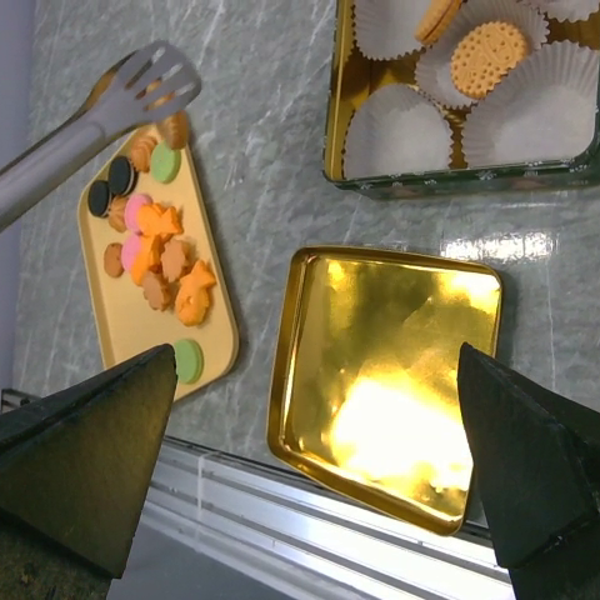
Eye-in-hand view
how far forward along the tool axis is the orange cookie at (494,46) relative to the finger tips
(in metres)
0.232m
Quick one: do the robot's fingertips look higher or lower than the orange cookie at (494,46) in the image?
lower
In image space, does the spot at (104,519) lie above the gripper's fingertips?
no
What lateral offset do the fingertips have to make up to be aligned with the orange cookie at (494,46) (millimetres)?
right by 104mm
